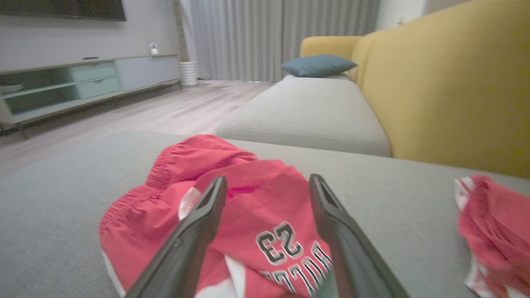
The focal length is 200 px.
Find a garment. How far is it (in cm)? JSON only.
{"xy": [267, 260], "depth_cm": 16.7}
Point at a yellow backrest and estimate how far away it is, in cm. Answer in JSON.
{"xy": [444, 85], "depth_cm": 41.3}
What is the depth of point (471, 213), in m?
0.206
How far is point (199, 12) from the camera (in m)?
3.490
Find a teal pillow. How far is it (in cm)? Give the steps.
Pixel: (321, 65)
Opposite edges: (285, 70), (352, 61)
Span in the image = √((352 − 285)² + (70 − 61)²) = 68 px
True span ≈ 52.8 cm
Distance = focal length × true span ÷ span in the image = 200 × 52.8 ÷ 68 = 155.3 cm
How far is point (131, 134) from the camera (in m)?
0.524
